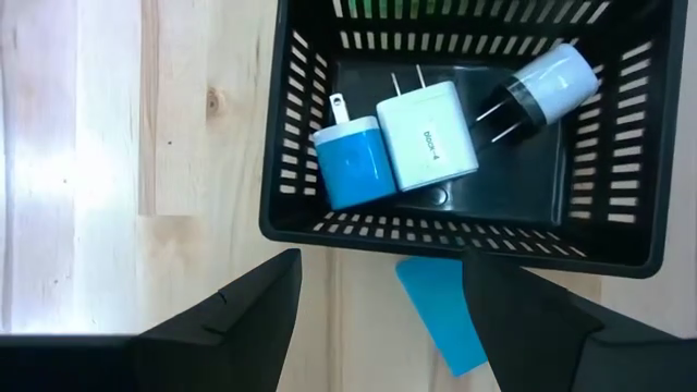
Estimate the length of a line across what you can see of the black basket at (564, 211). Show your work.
Real size ≈ 15.4 cm
Edge pixels: (269, 101), (673, 140)
Apparent size = √((673 - 269)² + (140 - 101)²) = 406 px
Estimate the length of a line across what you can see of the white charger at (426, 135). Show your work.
Real size ≈ 4.4 cm
Edge pixels: (414, 90), (440, 181)
Apparent size = √((440 - 414)² + (181 - 90)²) = 95 px
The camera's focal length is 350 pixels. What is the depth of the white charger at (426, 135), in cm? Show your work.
Distance = focal length · real size / apparent size = 350 · 4.4 / 95 = 16.2 cm
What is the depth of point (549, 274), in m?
0.183
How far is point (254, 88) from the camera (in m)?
0.204
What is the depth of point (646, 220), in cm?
13.1
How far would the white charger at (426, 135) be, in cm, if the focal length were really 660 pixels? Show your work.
Distance = focal length · real size / apparent size = 660 · 4.4 / 95 = 30.6 cm
